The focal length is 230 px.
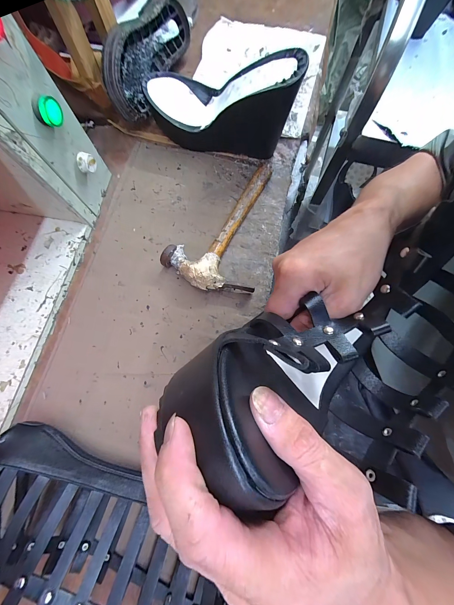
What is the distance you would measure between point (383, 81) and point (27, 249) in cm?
57.2

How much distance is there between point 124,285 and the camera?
0.351m

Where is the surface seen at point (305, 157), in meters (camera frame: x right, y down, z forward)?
(0.146, -0.269, 0.416)

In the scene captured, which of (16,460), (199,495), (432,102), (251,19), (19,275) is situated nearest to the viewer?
(199,495)

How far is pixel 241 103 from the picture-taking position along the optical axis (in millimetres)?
301

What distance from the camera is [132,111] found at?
0.371 meters

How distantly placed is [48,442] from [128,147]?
472 millimetres

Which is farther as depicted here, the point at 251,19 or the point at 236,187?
the point at 251,19

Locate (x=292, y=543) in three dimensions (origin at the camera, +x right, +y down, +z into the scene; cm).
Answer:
(2.7, 9.8, 9.9)

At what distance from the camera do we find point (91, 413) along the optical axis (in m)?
0.306

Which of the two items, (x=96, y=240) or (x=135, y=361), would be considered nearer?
(x=135, y=361)

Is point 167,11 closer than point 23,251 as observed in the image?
No

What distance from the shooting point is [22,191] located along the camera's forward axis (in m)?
0.305

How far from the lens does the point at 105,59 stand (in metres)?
0.339

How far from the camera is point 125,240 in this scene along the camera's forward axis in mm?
369

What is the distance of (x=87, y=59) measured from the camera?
34.4 cm

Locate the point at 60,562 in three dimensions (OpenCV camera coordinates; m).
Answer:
(-0.155, 0.241, 0.223)

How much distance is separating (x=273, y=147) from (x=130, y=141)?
0.265m

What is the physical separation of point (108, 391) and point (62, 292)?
0.164 meters

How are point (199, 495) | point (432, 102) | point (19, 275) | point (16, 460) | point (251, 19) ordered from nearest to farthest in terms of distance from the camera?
point (199, 495) → point (16, 460) → point (19, 275) → point (432, 102) → point (251, 19)

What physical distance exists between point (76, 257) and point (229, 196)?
0.265 metres

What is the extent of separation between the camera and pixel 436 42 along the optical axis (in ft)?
1.366

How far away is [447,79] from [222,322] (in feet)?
1.959
